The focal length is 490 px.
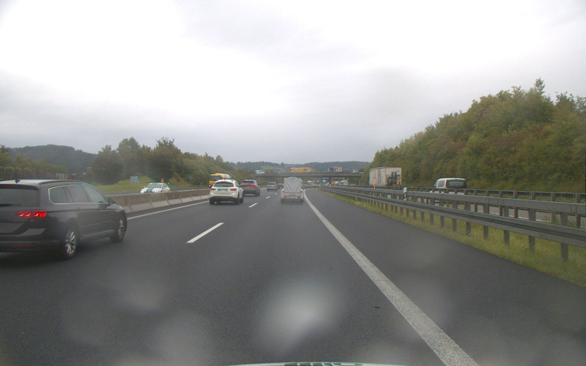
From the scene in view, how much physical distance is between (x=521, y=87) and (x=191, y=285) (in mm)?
64973

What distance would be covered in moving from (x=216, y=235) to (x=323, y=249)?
158 inches

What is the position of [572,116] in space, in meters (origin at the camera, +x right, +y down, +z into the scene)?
(22.85, -5.05, 41.05)

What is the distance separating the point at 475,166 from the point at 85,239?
187 ft

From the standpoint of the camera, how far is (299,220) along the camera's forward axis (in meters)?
19.4

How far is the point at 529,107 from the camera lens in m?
55.9

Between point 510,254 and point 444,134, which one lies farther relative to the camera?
point 444,134

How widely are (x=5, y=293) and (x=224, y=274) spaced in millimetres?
3161

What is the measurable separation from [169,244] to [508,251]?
7.79 meters

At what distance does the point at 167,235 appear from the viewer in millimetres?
13806

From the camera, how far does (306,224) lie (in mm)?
18190

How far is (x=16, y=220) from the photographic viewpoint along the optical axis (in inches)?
309

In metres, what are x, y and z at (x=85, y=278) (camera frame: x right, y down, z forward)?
(-3.28, 1.45, 7.62)

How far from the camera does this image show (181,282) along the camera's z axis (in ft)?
24.2

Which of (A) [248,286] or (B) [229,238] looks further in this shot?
(B) [229,238]

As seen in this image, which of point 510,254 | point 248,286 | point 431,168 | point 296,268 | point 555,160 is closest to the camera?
point 248,286

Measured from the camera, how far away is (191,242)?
12.3 metres

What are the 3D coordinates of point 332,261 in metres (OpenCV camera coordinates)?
(0.67, 1.51, 9.64)

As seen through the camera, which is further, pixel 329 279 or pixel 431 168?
pixel 431 168

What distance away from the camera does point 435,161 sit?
7701 centimetres

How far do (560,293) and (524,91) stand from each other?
214 feet

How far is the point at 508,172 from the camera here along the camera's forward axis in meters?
51.0

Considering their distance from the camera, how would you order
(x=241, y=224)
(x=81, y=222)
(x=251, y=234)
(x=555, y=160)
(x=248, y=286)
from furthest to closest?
(x=555, y=160)
(x=241, y=224)
(x=251, y=234)
(x=81, y=222)
(x=248, y=286)
